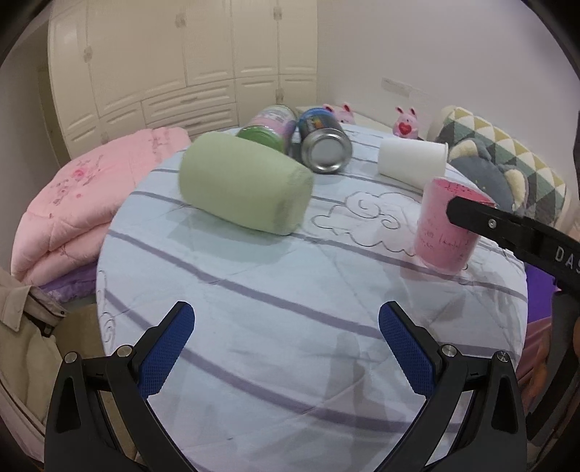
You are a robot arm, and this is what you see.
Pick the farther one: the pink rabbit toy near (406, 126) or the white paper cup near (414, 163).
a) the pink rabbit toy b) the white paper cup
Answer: a
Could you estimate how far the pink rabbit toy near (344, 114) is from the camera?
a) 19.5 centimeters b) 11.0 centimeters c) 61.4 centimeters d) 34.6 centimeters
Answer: c
